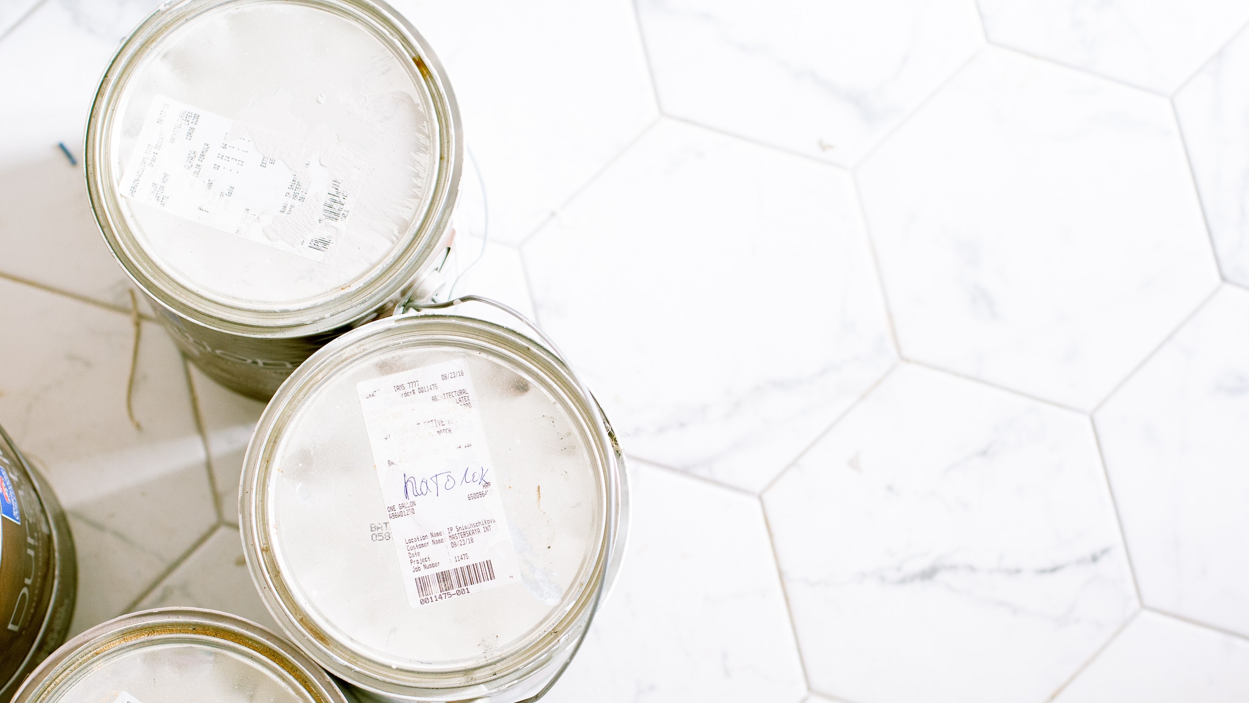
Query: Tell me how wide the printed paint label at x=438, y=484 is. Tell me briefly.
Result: My estimate is 4.6 cm.
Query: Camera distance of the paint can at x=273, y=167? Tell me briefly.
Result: Depth: 51.9 cm.
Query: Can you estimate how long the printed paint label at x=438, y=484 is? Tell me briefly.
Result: 9.6 cm or so.
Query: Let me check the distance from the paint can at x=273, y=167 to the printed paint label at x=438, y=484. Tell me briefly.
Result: About 15.2 cm, straight-line.
